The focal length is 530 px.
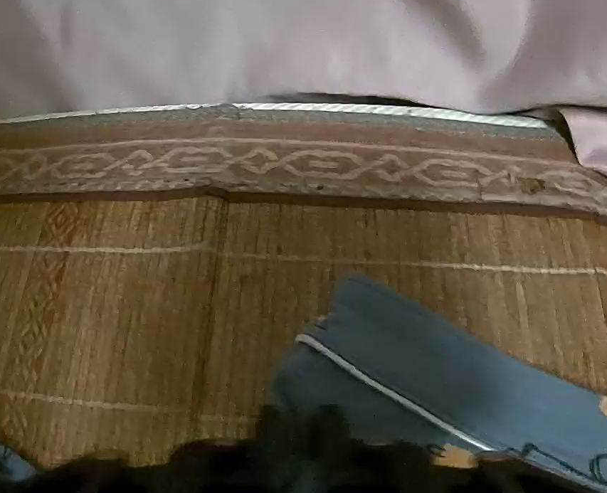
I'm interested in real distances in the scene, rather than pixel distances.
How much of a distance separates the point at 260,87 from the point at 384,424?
6.49 inches

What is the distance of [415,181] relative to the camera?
0.211 meters

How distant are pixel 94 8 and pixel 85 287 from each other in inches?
4.89

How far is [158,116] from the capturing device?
0.238m

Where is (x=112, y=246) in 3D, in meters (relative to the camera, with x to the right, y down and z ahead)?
(-0.074, -0.001, 0.198)

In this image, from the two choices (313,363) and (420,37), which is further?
(420,37)

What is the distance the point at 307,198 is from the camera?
0.209 meters

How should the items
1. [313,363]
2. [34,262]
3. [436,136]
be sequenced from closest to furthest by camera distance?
[313,363] → [34,262] → [436,136]

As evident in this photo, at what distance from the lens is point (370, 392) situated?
0.162m

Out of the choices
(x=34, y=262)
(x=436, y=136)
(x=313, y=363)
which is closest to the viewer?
(x=313, y=363)

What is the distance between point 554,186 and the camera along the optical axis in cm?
21.0

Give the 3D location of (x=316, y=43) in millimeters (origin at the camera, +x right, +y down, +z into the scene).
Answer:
(6, -91, 225)

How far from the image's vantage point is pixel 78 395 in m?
0.163

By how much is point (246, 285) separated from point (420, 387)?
7.0 centimetres

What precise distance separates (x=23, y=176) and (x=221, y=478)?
19.3cm

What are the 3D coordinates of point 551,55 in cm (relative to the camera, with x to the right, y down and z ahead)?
(10.3, -8.2, 19.6)

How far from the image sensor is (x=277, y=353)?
6.75 inches

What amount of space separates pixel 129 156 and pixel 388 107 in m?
0.118

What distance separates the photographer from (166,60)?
0.235m

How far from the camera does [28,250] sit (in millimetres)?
198

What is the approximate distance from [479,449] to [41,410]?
0.476 ft

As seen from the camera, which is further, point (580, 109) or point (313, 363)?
point (580, 109)
